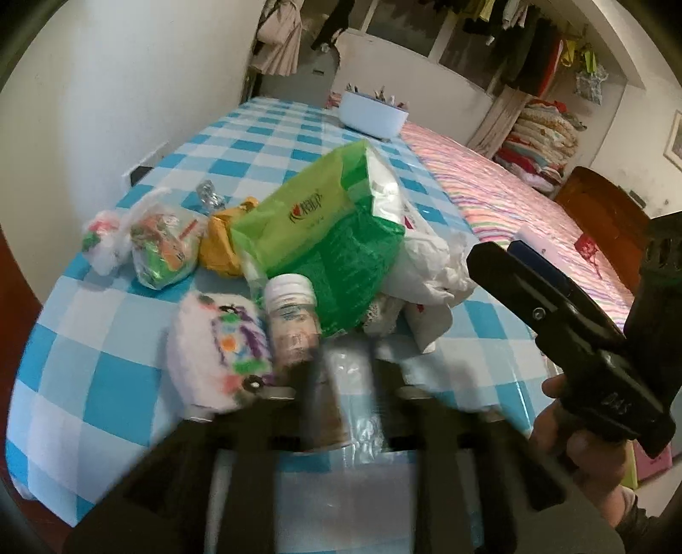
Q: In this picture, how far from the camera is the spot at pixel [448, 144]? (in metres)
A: Close to 1.141m.
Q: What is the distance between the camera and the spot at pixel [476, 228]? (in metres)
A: The camera is 0.502m from the spot at pixel [476, 228].
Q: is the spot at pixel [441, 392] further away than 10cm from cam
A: yes
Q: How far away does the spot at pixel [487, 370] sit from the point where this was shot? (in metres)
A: Maybe 0.223m.
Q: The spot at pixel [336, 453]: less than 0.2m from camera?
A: yes
